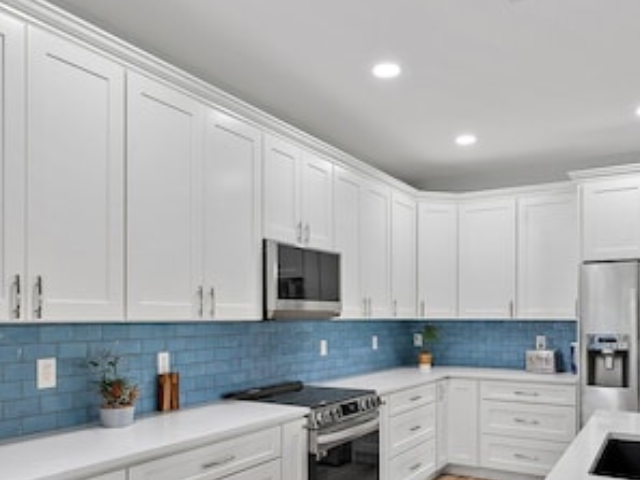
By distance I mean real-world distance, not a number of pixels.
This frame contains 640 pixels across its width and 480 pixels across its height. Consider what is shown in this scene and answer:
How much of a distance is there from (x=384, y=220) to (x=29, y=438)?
2.94 metres

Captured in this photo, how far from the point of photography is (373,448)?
326 centimetres

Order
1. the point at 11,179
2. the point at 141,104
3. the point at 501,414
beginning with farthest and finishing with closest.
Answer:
the point at 501,414 → the point at 141,104 → the point at 11,179

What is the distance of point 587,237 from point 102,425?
138 inches

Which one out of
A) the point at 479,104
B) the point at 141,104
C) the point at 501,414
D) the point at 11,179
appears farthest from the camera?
the point at 501,414

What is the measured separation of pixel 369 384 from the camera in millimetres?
3908

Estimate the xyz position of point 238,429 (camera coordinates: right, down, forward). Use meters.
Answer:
(-0.35, 0.82, 2.34)

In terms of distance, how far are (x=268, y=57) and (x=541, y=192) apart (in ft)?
8.78

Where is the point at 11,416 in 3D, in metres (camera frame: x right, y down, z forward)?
(-1.18, 0.69, 2.13)

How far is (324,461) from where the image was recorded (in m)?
2.78

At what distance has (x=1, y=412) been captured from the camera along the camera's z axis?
2.11 meters

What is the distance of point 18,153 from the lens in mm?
2022

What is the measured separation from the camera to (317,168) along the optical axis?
3643 millimetres

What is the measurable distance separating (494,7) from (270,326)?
84.2 inches

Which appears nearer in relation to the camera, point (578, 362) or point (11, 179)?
point (11, 179)

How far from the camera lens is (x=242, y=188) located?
2990mm

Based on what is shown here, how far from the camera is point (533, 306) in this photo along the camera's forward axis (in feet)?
14.7

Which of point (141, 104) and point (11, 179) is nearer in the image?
point (11, 179)

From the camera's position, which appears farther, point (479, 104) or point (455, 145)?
point (455, 145)

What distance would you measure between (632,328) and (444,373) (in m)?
1.47

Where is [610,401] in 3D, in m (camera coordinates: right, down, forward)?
(2.03, 1.13, 3.69)

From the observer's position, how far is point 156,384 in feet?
9.00

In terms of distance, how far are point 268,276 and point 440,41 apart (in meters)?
1.44
